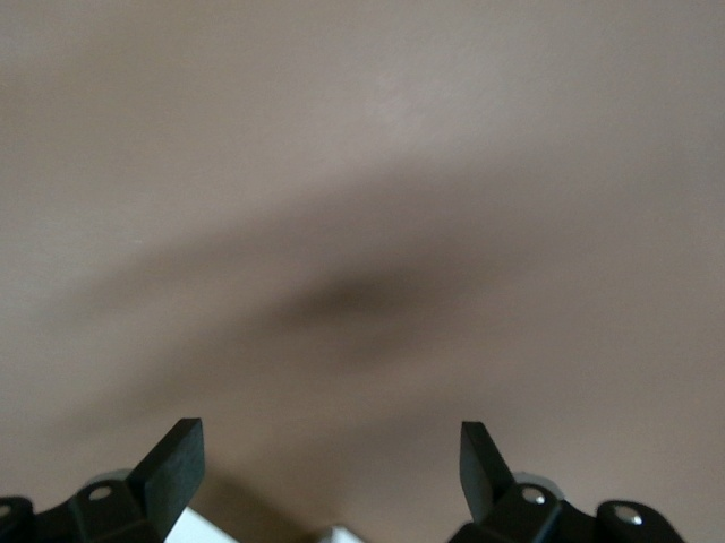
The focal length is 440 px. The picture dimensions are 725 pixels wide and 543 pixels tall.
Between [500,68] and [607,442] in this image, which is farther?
[607,442]

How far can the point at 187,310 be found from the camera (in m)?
0.388

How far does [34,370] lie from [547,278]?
1.562ft

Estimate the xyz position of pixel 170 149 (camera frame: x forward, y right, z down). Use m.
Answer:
(0.352, -0.157, -0.100)

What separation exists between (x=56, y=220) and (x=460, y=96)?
35.1 cm

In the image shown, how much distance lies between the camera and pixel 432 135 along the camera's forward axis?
33.6cm

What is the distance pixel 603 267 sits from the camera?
355 mm

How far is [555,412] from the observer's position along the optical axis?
15.42 inches

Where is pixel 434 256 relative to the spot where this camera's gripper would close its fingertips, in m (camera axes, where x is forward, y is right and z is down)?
(0.198, 0.068, -0.074)

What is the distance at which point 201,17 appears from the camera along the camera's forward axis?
32.5 centimetres

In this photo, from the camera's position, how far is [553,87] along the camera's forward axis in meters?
0.322

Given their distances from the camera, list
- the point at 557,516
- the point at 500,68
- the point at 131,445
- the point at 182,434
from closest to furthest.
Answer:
the point at 557,516 → the point at 182,434 → the point at 500,68 → the point at 131,445

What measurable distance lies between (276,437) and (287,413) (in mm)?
29

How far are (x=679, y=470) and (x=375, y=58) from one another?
44.8 cm

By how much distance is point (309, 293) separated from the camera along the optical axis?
0.377 meters

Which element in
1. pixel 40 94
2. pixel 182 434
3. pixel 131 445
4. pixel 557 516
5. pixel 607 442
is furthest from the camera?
pixel 131 445

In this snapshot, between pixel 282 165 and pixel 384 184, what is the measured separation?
8.3 centimetres

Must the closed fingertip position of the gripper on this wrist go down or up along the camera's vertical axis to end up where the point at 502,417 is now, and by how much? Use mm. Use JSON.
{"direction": "down", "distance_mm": 72}

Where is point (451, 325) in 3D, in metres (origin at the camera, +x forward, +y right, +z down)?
(0.376, 0.074, 0.045)

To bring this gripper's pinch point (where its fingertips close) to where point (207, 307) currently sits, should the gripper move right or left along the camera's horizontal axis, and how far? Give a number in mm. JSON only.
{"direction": "left", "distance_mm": 128}

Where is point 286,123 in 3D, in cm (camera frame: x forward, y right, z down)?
(34.1, -6.2, -11.7)

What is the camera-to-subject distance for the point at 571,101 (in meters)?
0.323

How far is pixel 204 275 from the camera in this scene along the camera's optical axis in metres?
0.378

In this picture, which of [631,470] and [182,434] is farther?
[631,470]

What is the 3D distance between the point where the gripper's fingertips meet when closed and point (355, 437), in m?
0.265

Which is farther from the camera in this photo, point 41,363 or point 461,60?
point 41,363

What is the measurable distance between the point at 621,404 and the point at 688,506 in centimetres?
13.0
